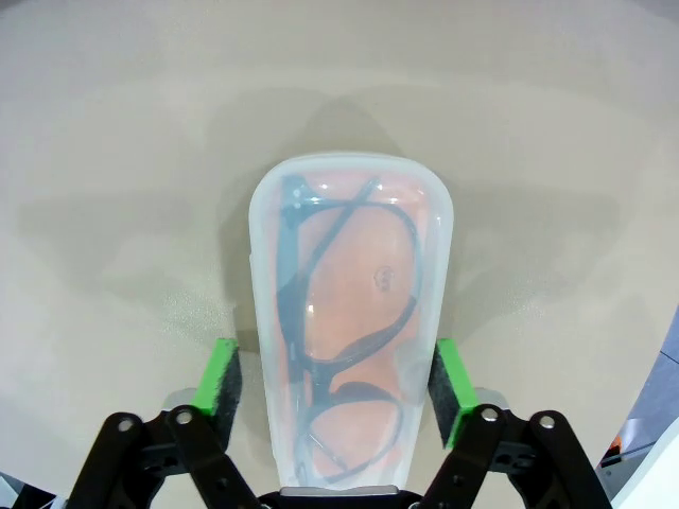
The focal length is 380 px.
**what's the real distance the surface at (x=622, y=200) to the surface at (x=254, y=123)**
Around 154 millimeters.

**How long would a straight line from the surface at (x=122, y=211) to the surface at (x=325, y=92) be?**
Around 89 millimeters.

**camera to the surface at (x=122, y=211) distance pls**
Around 133 millimeters.

**For this image, determine the depth of the surface at (x=254, y=123).**
Around 122 millimeters.

**If you measured from the camera, how much farther would the surface at (x=530, y=268) be than the surface at (x=325, y=92)?**
Around 27 millimeters.

**What's farther from the viewpoint: the surface at (x=567, y=224) or the surface at (x=265, y=242)?**
The surface at (x=567, y=224).

